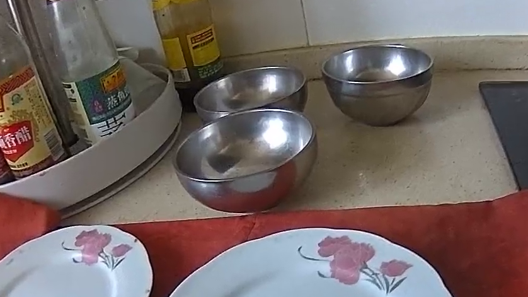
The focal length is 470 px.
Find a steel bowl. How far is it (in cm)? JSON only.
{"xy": [378, 85], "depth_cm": 40.9}
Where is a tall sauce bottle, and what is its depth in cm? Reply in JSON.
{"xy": [182, 14], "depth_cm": 49.3}
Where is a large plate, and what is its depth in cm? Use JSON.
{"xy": [74, 284], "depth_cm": 32.1}
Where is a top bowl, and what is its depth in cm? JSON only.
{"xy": [266, 87], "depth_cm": 48.7}
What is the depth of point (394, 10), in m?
0.539
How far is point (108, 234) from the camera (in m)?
0.353
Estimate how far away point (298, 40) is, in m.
0.581
